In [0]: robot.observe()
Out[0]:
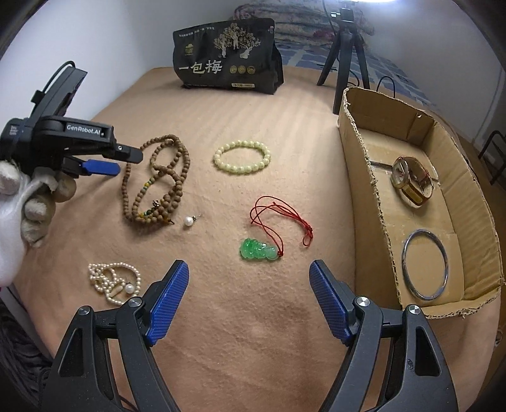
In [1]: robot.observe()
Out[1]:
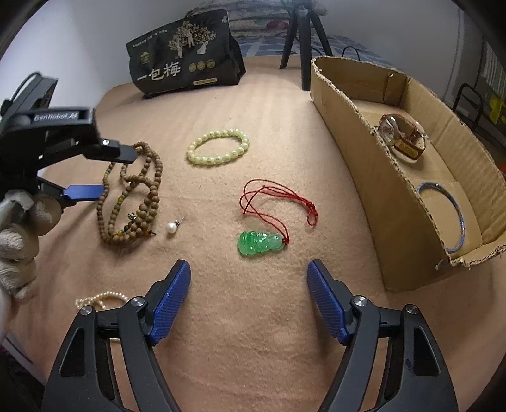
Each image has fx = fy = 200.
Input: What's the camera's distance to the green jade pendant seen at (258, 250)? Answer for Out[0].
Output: 0.152 m
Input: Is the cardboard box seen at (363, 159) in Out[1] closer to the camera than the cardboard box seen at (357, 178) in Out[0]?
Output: yes
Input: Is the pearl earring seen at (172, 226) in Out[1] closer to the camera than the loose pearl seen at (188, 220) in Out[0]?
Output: yes
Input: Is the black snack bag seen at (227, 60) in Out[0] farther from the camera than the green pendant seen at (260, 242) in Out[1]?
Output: yes
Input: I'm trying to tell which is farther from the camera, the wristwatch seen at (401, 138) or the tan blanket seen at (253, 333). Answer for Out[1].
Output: the wristwatch
